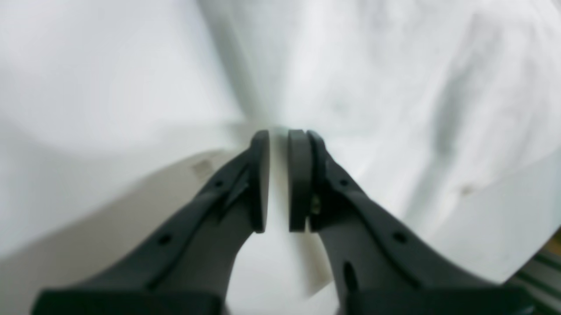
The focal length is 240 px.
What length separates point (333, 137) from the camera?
15.3cm

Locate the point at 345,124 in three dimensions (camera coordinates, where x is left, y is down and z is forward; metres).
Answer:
(-0.039, -0.023, 0.154)

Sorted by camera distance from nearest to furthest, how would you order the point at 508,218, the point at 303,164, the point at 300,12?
the point at 303,164
the point at 300,12
the point at 508,218

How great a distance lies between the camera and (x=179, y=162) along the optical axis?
0.433 feet

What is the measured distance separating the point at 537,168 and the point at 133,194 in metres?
0.290

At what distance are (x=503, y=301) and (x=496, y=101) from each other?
0.620 ft

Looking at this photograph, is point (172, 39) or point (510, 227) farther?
point (510, 227)

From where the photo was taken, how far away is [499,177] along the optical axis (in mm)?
179

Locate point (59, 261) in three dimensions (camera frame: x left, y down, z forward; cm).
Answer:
(12.1, 5.5, 12.5)

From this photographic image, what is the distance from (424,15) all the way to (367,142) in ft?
0.294

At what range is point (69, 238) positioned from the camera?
0.412ft

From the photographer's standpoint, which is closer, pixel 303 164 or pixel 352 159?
pixel 303 164

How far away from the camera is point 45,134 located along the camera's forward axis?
11.7cm

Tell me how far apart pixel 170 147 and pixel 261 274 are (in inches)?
3.82

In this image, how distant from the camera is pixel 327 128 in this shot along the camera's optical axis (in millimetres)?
151

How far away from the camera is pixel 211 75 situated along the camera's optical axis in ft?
0.427

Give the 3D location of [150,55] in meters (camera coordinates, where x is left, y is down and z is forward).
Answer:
(0.069, -0.054, 0.122)

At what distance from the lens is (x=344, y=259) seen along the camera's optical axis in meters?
0.081

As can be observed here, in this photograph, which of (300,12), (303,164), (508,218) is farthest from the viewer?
(508,218)

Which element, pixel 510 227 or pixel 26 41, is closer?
pixel 26 41

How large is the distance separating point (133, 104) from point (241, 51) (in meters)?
0.064

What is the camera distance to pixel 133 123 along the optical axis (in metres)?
0.125

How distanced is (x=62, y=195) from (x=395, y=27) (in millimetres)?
214
